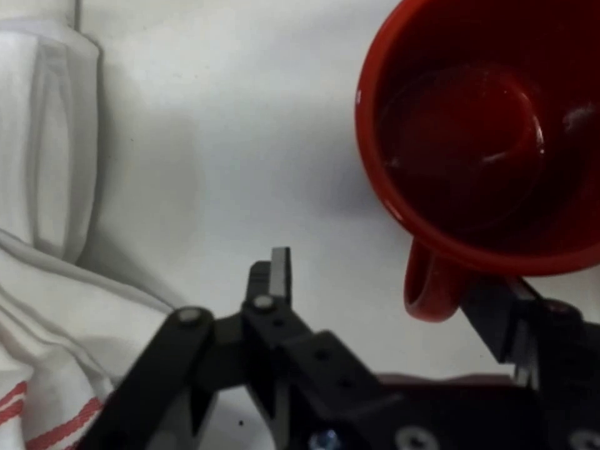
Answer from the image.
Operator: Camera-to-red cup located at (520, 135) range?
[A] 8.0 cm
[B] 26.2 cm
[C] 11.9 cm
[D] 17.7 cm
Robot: D
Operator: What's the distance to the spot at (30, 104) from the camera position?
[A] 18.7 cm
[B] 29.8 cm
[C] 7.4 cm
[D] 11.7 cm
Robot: A
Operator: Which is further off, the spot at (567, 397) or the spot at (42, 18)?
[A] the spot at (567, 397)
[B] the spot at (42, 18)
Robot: B
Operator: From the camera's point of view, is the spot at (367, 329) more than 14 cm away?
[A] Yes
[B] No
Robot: A
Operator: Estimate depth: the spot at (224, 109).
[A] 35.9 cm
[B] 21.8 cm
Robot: B
